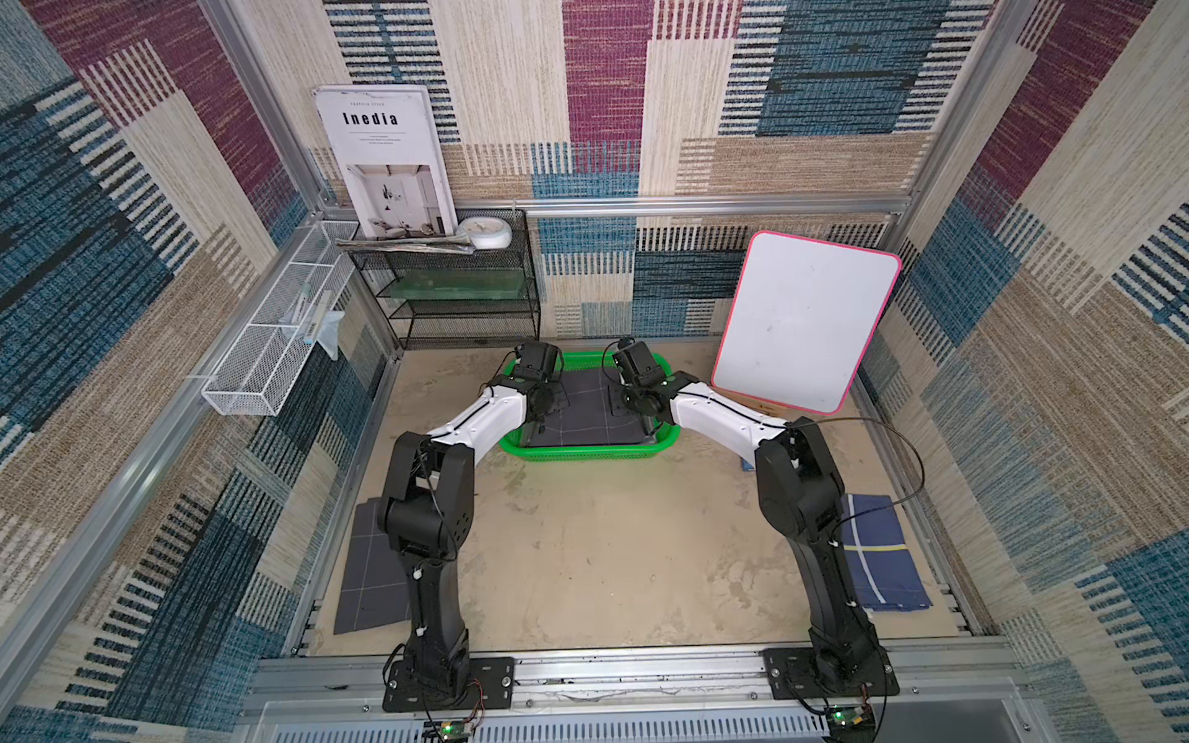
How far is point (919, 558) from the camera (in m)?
0.879
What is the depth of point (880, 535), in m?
0.892
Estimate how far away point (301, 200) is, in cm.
91.0
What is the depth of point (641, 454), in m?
0.971
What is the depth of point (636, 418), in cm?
100.1
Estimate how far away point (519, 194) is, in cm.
94.9
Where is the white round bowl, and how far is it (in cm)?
(485, 233), 91.0 cm
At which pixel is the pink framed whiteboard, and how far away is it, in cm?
(806, 309), 94.0 cm
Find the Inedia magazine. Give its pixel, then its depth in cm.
(402, 190), 84.6 cm
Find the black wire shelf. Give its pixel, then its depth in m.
(485, 298), 0.948 m
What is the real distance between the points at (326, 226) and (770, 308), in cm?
89.7
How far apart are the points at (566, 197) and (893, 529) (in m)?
0.909
